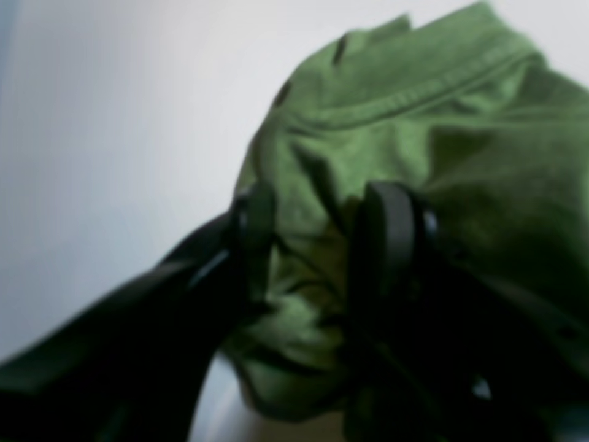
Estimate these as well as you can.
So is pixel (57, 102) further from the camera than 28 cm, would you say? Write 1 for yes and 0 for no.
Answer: 0
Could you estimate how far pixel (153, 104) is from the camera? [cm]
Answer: 13.3
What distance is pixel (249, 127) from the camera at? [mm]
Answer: 139
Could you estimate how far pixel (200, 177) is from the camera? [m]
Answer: 0.132
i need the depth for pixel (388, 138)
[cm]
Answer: 13.2
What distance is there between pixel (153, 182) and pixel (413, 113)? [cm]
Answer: 10.7
